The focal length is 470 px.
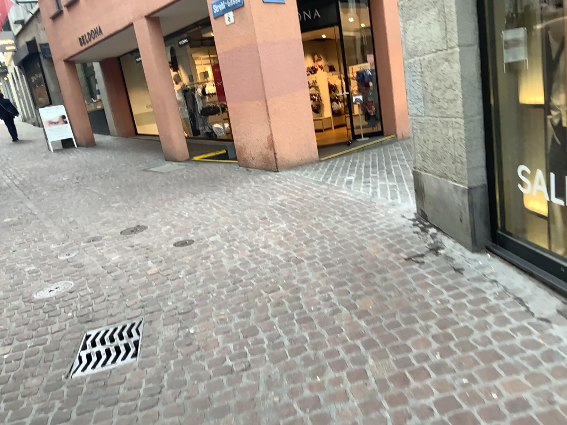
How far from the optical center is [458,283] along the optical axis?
2861mm

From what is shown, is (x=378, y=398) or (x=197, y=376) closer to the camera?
(x=378, y=398)

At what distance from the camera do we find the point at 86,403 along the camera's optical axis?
2.31m

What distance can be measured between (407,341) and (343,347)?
0.32 meters

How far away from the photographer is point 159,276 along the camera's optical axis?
3.74m

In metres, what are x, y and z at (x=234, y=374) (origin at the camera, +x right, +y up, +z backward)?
(-0.22, -0.81, -2.35)

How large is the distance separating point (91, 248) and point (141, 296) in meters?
1.55

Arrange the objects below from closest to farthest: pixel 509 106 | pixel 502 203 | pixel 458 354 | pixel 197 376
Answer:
pixel 458 354, pixel 197 376, pixel 509 106, pixel 502 203

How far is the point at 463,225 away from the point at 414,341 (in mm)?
1243

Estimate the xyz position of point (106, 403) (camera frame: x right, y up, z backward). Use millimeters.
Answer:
(-838, -926, -2291)

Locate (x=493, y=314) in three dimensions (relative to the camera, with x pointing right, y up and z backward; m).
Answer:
(1.13, -0.53, -2.47)

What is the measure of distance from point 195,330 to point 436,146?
2144 mm

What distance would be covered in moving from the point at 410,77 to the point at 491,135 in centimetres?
92

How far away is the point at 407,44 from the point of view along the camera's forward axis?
363 centimetres

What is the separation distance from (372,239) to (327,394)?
1.88 m

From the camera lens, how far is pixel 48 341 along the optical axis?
299 cm

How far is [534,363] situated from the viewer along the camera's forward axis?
2057 mm

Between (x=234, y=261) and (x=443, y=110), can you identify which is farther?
(x=234, y=261)

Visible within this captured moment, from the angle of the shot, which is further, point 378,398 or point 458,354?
point 458,354

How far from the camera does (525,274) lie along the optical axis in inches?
110

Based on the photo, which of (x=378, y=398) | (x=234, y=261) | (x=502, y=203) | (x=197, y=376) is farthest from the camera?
(x=234, y=261)

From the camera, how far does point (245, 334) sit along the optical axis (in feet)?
8.86

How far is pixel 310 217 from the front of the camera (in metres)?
4.55
